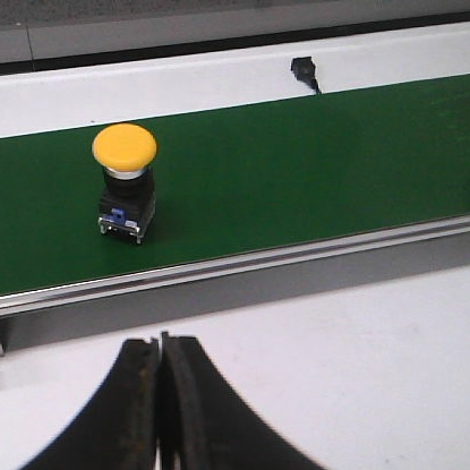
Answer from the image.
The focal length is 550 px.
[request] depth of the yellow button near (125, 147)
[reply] I'd estimate 32.5cm.
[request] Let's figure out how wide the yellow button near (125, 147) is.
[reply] 3.8cm or so.
